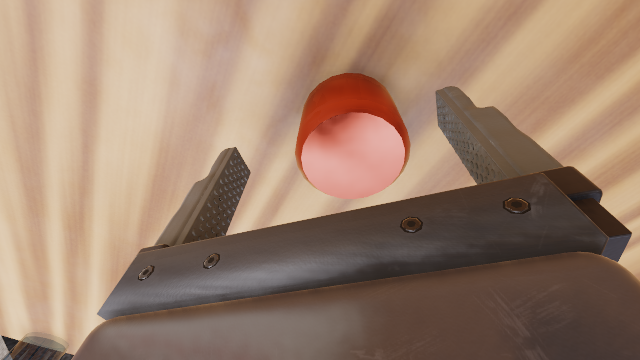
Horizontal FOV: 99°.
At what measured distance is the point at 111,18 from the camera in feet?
0.517

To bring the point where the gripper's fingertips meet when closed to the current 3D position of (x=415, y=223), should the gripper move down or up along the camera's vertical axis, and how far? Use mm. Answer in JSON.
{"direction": "down", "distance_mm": 34}

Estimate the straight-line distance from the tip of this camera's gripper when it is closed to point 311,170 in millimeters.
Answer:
23

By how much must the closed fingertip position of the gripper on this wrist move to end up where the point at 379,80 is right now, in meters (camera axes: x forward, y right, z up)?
(0.019, 0.030, 0.038)

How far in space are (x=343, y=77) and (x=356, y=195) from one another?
0.233ft

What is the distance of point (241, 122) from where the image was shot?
7.64 inches

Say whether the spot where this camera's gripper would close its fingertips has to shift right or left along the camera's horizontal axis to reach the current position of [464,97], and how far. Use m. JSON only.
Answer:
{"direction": "right", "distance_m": 0.056}

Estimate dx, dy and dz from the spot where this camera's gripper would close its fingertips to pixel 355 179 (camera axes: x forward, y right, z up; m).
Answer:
(0.004, 0.013, -0.024)

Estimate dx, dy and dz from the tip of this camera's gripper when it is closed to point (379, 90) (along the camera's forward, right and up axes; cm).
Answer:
(0.3, 2.7, 2.6)

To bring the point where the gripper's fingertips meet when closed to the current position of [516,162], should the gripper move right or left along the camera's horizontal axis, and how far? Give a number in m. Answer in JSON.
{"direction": "right", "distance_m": 0.051}

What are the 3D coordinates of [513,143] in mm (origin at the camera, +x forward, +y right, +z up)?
(88, 62, 12)

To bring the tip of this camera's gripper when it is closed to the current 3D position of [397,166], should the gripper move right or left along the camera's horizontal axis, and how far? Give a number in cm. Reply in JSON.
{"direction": "right", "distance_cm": 3.6}

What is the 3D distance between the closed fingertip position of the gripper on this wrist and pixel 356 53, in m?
0.054

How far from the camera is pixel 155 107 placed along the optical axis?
19.0 centimetres

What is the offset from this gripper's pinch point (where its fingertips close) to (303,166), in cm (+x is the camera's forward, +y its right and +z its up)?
(0.0, -1.6, -1.7)

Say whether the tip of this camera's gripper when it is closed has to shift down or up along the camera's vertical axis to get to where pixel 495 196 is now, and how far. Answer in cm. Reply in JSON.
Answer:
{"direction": "down", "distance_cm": 2.8}

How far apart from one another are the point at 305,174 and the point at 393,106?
6.1 cm

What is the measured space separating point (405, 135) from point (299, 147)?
5.6 cm

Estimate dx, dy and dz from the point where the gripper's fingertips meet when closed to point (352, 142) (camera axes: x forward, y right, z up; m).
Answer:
(-0.010, 0.010, -0.005)

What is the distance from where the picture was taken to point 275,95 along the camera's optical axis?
18.1 cm
